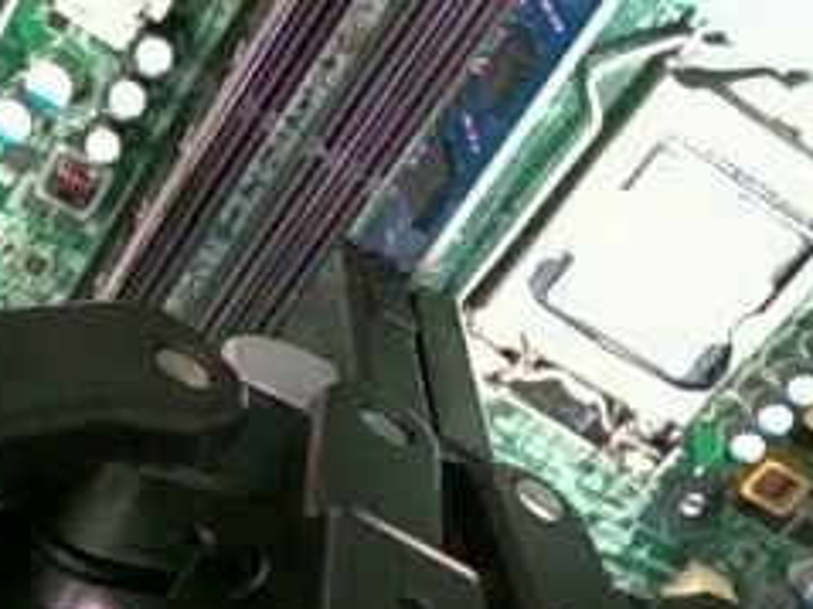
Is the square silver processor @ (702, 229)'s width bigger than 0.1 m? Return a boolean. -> false
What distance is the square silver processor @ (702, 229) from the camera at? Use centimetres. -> 22.8
